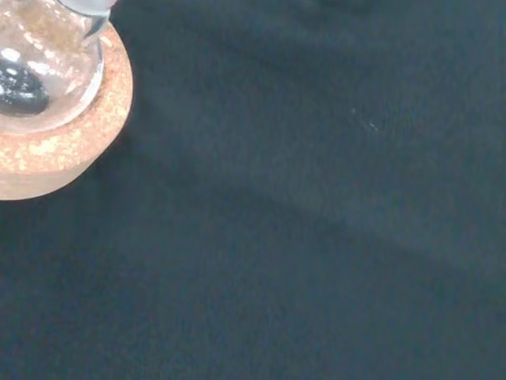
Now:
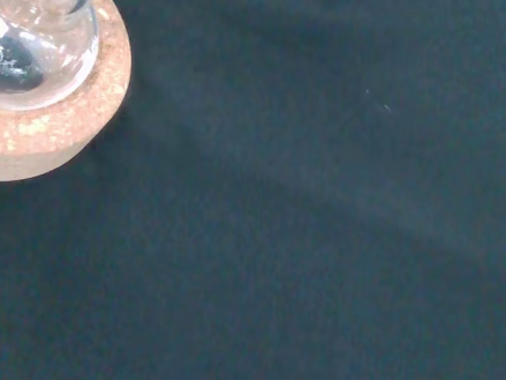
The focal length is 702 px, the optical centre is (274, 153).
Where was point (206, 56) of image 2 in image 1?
[201, 79]
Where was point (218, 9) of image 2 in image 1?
[211, 35]
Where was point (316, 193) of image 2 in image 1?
[307, 208]
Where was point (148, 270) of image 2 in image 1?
[149, 283]
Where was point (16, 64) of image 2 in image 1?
[27, 88]
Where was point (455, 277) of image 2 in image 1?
[442, 287]
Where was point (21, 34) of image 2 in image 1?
[33, 58]
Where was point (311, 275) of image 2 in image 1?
[305, 286]
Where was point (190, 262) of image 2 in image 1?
[190, 275]
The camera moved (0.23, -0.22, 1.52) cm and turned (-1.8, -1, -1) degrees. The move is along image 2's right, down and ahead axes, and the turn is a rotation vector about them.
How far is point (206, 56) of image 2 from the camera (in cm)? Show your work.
In image 1: (201, 79)
Lens distortion: small
Without the rotation = (201, 79) rotated by (1.8, 1, 1) degrees = (215, 56)
Parallax in x = 215 - 206 = 9 px, too small to triangulate
Depth by eye: about 29.7 cm
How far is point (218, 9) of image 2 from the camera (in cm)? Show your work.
In image 1: (211, 35)
Lens distortion: small
Without the rotation = (211, 35) rotated by (1.8, 1, 1) degrees = (225, 11)
Parallax in x = 225 - 218 = 7 px, too small to triangulate
Depth by eye: about 30.7 cm
